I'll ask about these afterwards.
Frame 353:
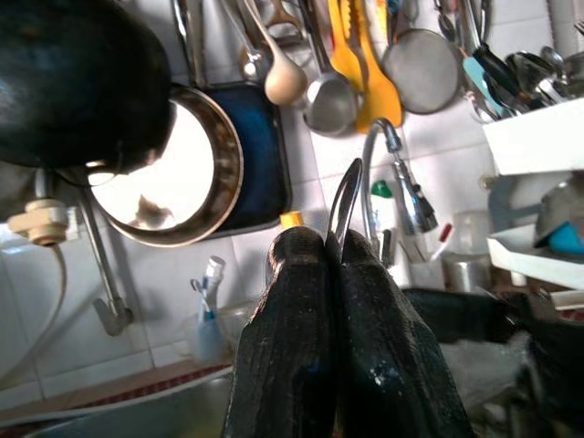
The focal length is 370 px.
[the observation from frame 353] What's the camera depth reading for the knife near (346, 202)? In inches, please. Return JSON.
{"value_in": 3.5}
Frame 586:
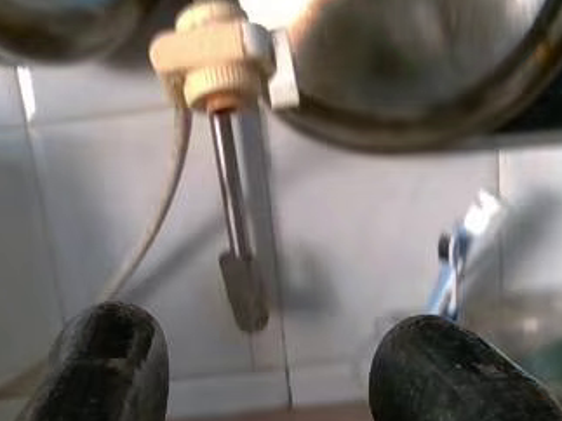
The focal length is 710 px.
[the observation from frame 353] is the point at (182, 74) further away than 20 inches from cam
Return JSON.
{"value": true}
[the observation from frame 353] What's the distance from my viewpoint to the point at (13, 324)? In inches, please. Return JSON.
{"value_in": 24.7}
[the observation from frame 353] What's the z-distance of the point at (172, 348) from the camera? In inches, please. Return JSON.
{"value_in": 26.9}
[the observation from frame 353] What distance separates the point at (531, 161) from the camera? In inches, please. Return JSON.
{"value_in": 23.1}
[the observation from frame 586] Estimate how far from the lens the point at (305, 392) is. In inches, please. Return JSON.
{"value_in": 24.5}
